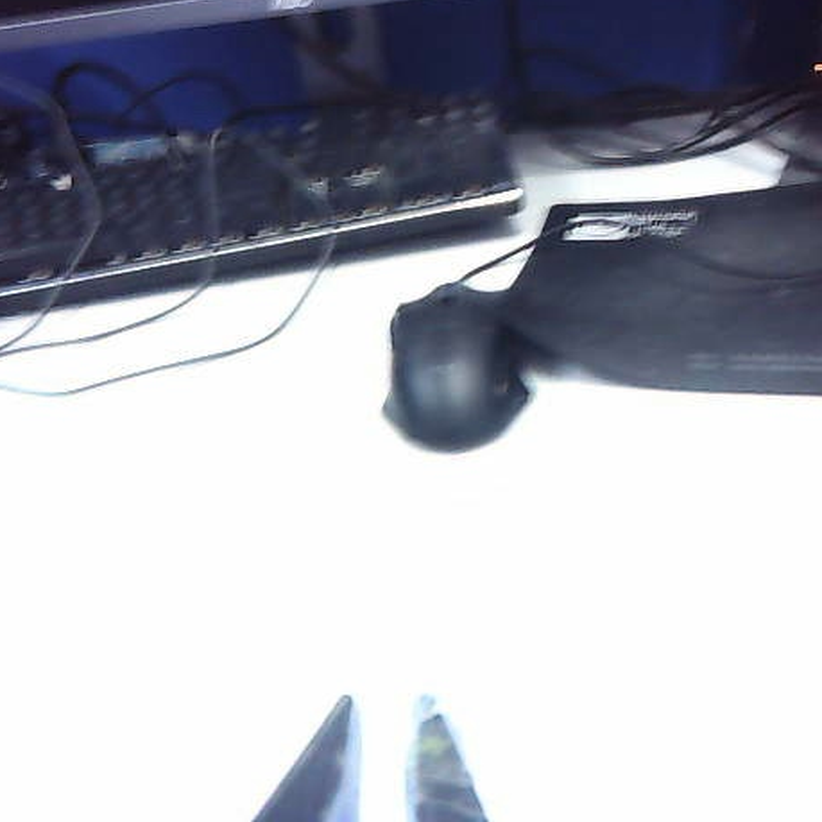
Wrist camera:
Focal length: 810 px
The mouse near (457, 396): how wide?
0.06 meters
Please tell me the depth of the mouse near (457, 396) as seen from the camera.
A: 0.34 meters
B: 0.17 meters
A
